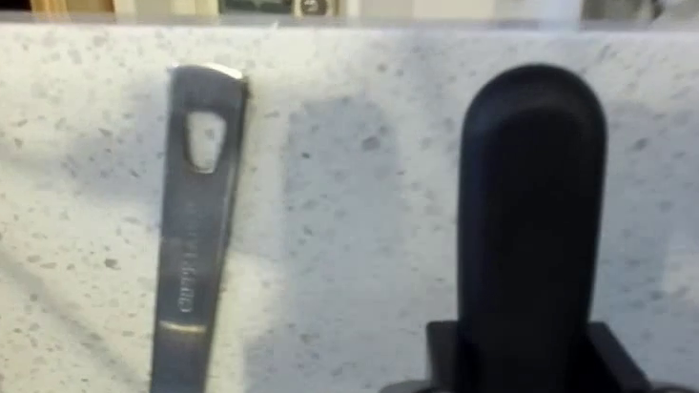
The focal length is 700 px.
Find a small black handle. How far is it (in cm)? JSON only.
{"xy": [535, 116], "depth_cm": 13.1}
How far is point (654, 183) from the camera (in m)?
0.21
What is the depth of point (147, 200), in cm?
20.4
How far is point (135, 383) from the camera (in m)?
0.23
